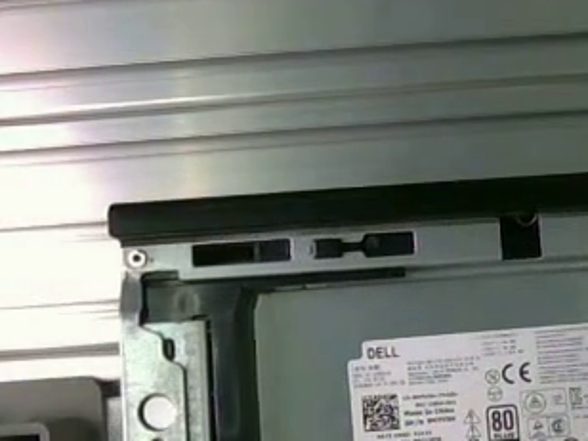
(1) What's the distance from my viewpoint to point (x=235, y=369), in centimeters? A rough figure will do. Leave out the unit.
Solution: 20
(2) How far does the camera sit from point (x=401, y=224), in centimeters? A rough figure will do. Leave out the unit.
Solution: 21
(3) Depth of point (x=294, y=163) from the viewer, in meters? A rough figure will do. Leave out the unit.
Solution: 0.39
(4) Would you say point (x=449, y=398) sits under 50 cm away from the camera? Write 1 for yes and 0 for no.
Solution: 1
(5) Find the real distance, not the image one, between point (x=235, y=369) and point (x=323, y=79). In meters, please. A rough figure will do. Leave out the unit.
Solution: 0.22
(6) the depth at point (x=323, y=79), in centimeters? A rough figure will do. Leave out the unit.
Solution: 39
